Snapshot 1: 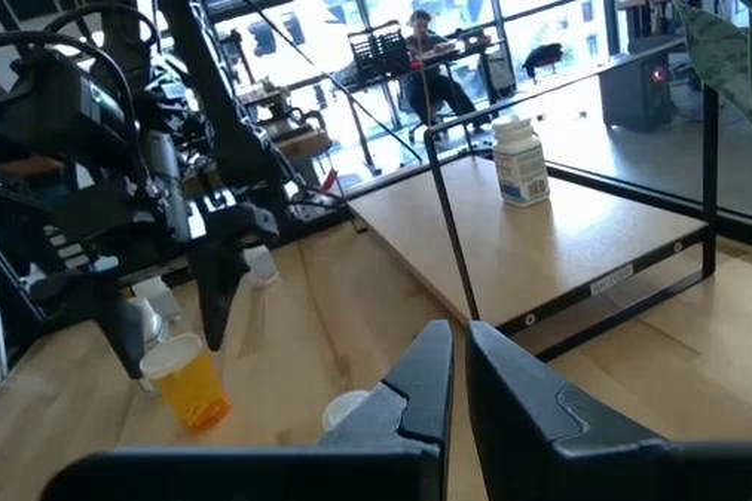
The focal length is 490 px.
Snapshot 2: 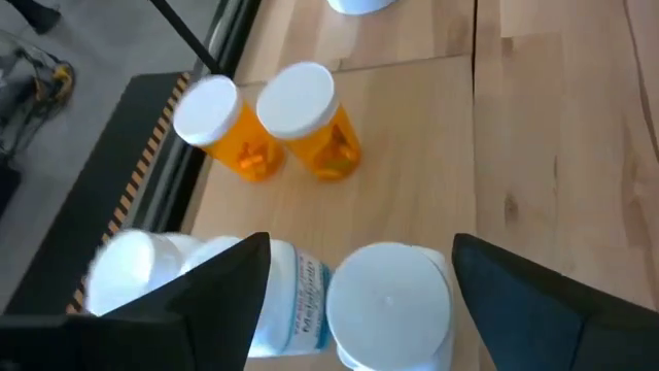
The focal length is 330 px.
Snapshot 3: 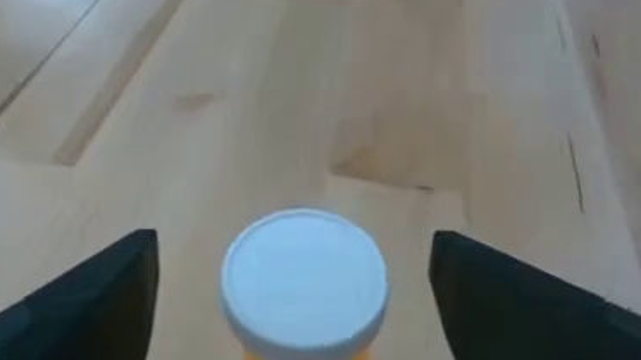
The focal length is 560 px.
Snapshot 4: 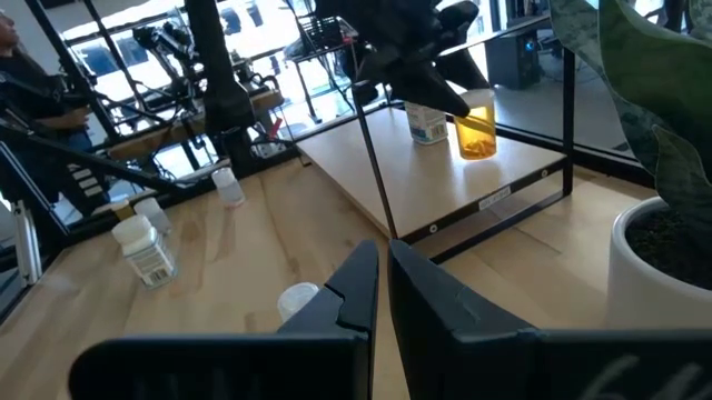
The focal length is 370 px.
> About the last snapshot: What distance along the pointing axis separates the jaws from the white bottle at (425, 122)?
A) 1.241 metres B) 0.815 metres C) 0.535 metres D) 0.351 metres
D
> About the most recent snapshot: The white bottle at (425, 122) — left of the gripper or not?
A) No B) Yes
A
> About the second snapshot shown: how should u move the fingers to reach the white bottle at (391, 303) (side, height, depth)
right by 0.008 metres, down by 0.013 metres and back by 0.012 metres
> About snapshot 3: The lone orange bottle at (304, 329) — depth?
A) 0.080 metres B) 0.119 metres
A
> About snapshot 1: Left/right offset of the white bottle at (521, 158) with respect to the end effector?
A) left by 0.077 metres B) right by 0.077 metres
B
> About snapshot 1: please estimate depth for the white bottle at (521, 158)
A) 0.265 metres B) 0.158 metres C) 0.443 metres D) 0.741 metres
C
